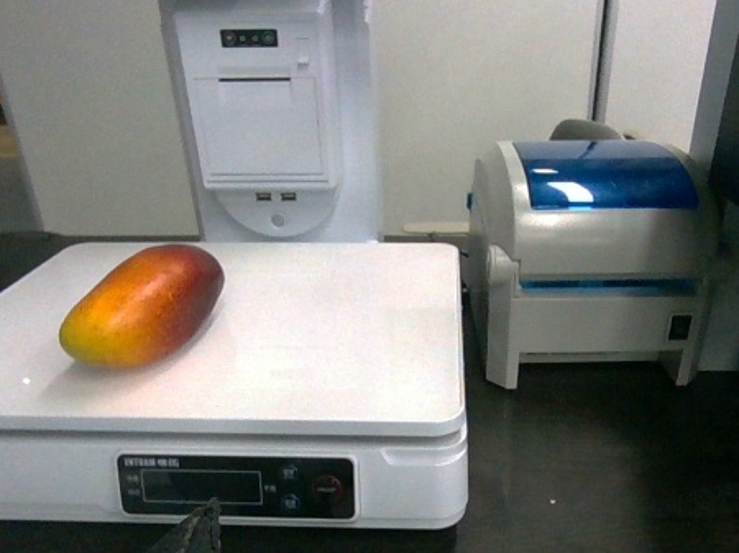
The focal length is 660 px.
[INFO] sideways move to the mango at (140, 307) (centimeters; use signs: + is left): 17.4
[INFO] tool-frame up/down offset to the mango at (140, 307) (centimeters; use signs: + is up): -8.5
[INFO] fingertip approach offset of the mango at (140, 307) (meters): 0.265
